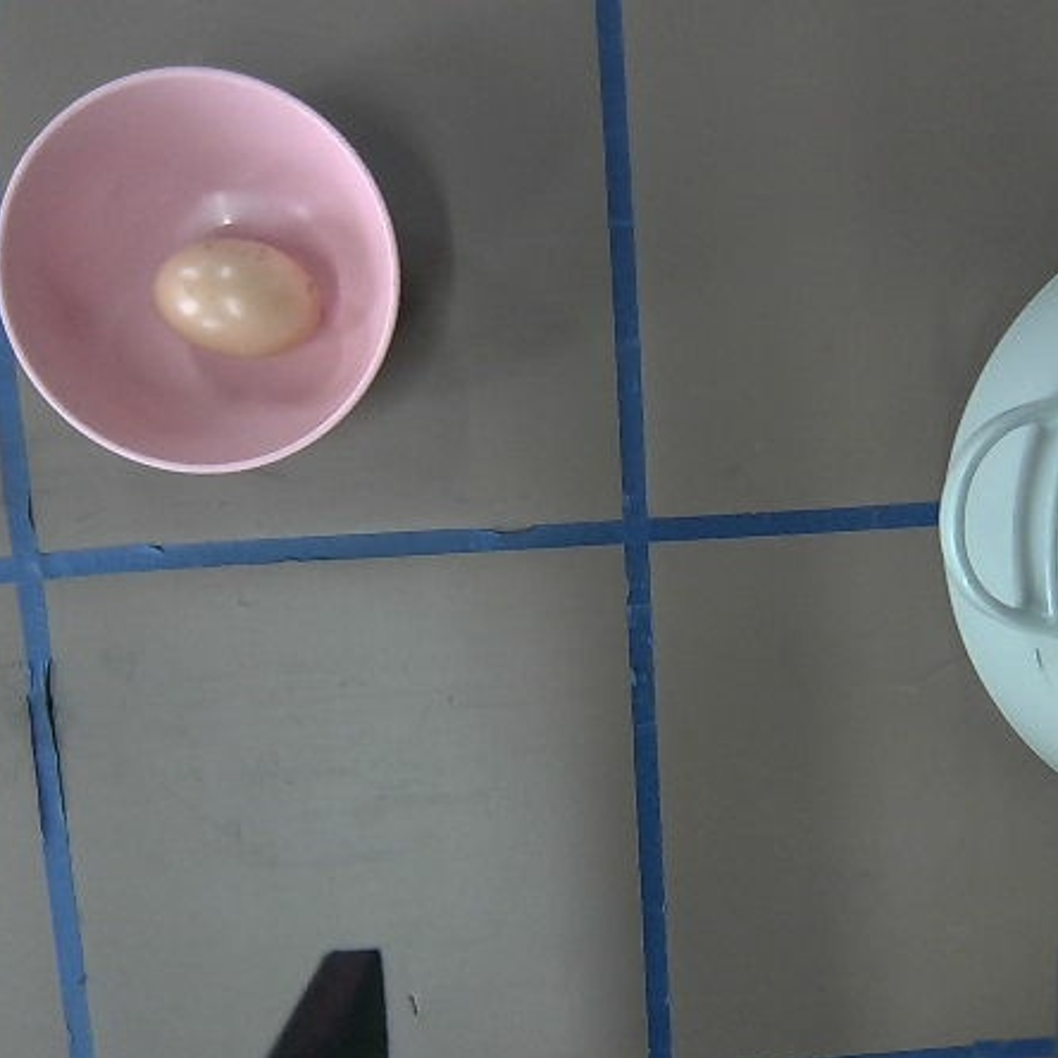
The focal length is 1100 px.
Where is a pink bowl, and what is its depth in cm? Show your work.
Pixel: (175, 156)
Endpoints: (196, 67), (196, 470)
Size in pixels = 470 - 67 = 403 px
Actual size ~ 13.3 cm
Distance from the camera = focal length * actual size / size in pixels = 1100 * 13.3 / 403 = 36.3 cm
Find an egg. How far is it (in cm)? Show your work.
Pixel: (232, 296)
Endpoints: (153, 297), (318, 297)
Size in pixels = 318 - 153 = 165 px
Actual size ~ 5.8 cm
Distance from the camera = focal length * actual size / size in pixels = 1100 * 5.8 / 165 = 38.7 cm
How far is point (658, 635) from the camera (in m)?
0.450
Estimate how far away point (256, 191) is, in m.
0.410
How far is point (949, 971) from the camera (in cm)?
47.5
